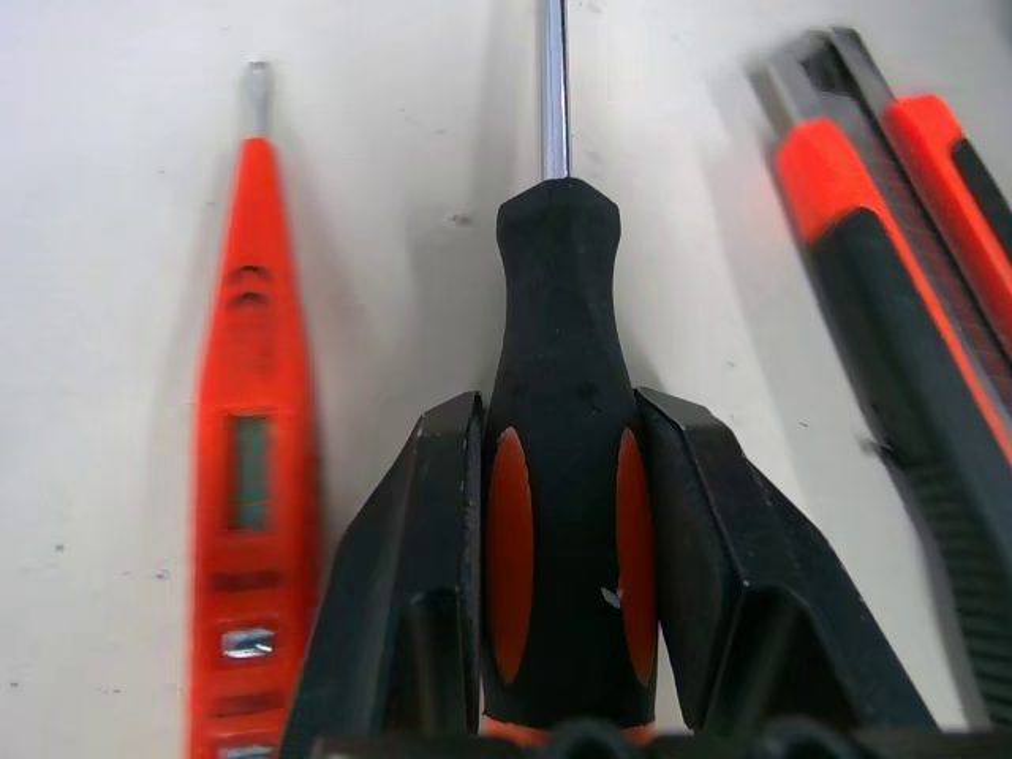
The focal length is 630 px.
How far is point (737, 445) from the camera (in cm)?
7.3
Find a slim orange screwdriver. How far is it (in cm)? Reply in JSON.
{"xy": [255, 505], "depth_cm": 8.6}
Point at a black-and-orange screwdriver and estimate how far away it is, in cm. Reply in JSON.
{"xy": [571, 604], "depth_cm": 7.2}
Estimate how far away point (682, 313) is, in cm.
10.7
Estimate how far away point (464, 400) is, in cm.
8.8
